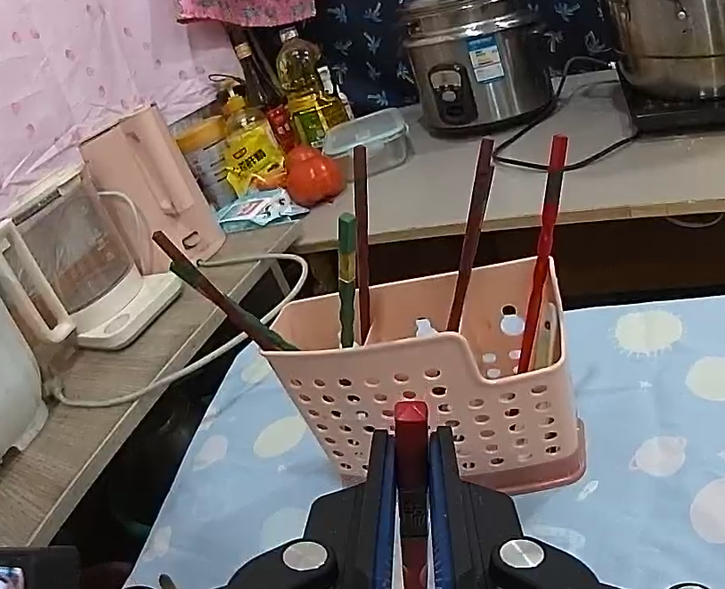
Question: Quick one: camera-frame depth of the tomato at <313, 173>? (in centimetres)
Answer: About 86.4 cm from the camera.

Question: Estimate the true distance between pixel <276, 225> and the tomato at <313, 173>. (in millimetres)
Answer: The distance is about 125 mm.

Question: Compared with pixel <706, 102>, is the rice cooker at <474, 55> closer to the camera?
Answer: No.

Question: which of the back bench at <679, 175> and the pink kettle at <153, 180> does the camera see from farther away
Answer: The pink kettle is farther.

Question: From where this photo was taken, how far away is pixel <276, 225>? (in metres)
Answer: It's roughly 0.794 m from the lens.

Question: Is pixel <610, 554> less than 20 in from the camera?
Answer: Yes.

